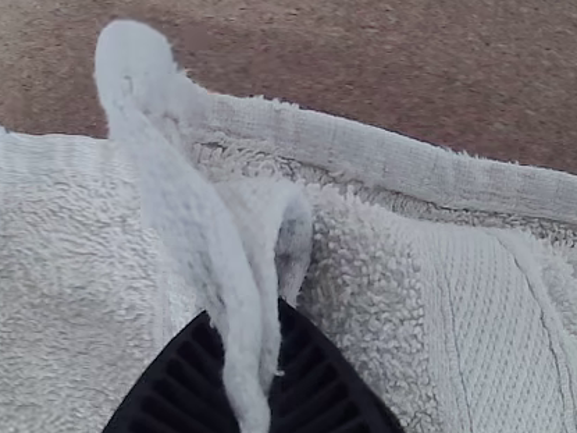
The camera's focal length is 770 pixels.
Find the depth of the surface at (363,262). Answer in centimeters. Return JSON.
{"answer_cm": 16.1}

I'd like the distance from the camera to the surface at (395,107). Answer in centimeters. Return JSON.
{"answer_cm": 18.5}

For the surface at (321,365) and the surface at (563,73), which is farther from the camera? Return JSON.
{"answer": "surface at (563,73)"}

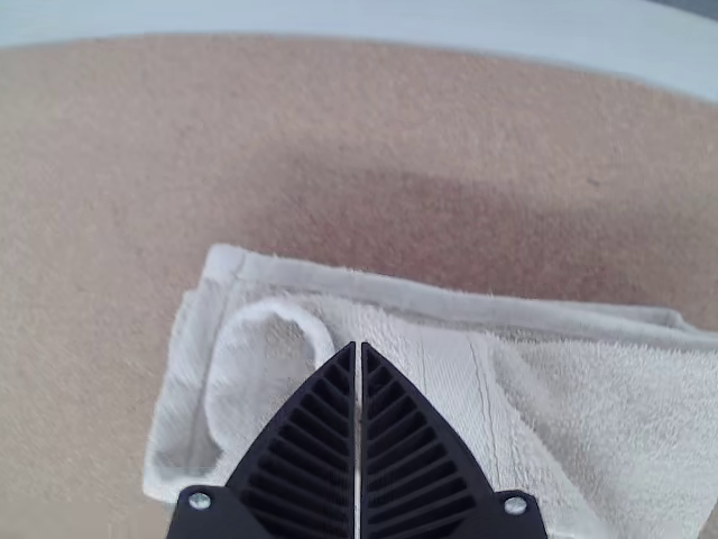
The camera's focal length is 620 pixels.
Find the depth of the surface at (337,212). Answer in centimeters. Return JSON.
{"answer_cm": 24.7}

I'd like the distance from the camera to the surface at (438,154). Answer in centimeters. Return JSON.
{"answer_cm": 24.6}

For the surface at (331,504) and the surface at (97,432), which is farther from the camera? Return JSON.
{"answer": "surface at (97,432)"}

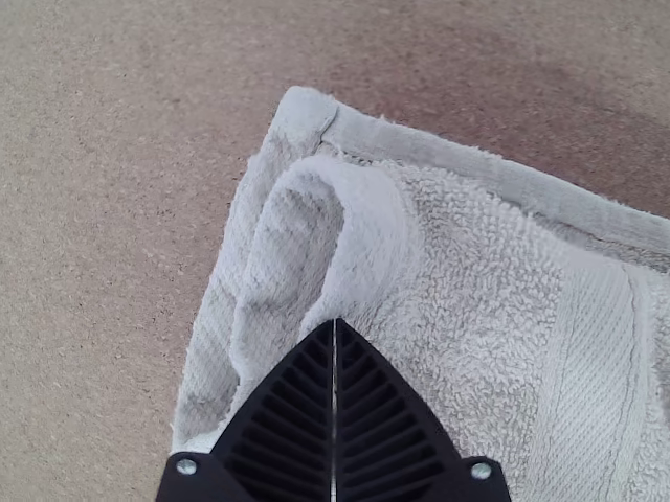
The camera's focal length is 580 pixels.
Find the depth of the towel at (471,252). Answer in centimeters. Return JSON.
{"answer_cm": 16.1}

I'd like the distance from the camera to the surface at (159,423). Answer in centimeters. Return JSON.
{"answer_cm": 17.4}

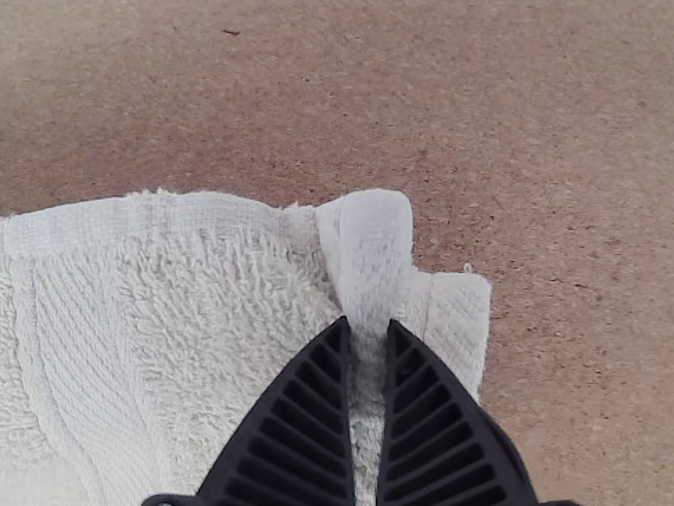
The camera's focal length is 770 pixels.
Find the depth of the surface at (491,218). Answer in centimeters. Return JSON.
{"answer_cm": 21.5}

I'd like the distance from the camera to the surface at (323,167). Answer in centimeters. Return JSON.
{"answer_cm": 22.1}

